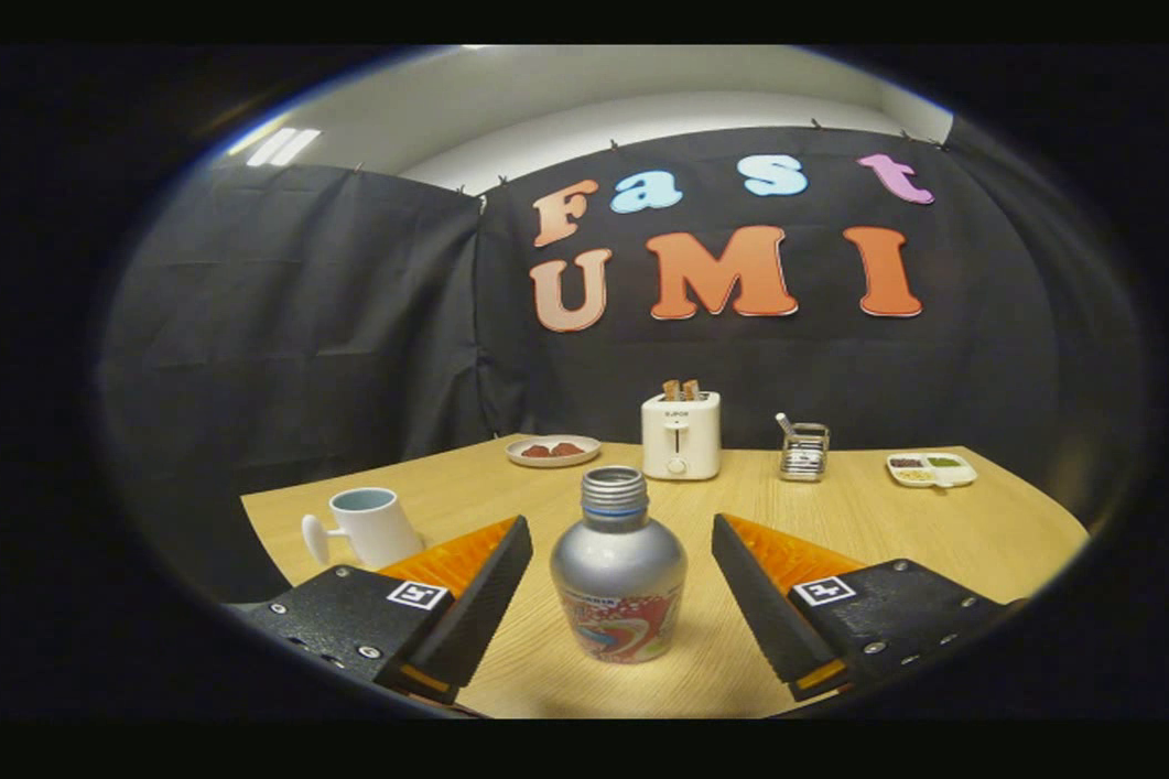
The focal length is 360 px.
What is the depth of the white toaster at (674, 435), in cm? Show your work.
True span ≈ 13.0 cm
Edge pixels: (642, 435), (718, 435)
Span in the image = 718 - 642 = 76 px
Distance from the camera = focal length · true span / span in the image = 360 · 13.0 / 76 = 61.6 cm
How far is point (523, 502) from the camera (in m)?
0.52
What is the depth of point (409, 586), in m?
0.08
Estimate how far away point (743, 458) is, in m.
0.70
